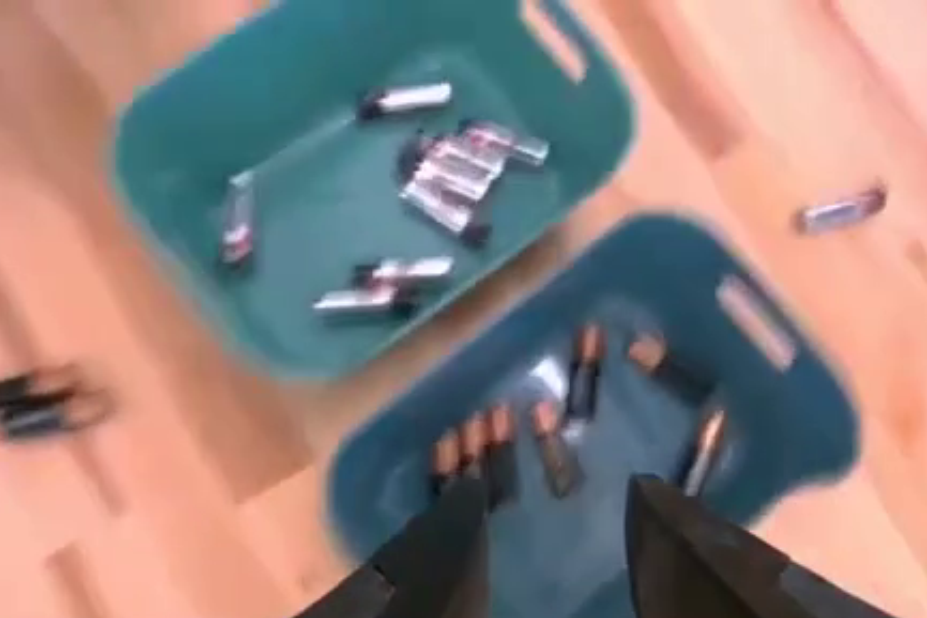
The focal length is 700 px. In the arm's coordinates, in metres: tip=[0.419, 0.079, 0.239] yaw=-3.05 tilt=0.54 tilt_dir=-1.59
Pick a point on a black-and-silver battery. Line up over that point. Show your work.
Black-and-silver battery: at (487, 135)
Where the gripper would land: (472, 516)
Gap right in the picture ~ 0.005 m
Gap up in the picture ~ 0.195 m
Picture right, in the arm's axes = (cos(yaw), sin(yaw)) = (cos(-3.05), sin(-3.05)) = (-0.996, -0.091)
Picture up, in the arm's axes = (-sin(yaw), cos(yaw)) = (0.091, -0.996)
Move = gap right * picture right + gap up * picture up = 0.005 * (-0.996, -0.091) + 0.195 * (0.091, -0.996) = (0.013, -0.195) m
Goal = tip + move = (0.419, 0.079) + (0.013, -0.195) = (0.432, -0.116) m
Distance to move = sqrt(0.013**2 + (-0.195)**2) = 0.195 m
Lined up before the move (within 0.02 m)? 0.195 >= 0.02, so no
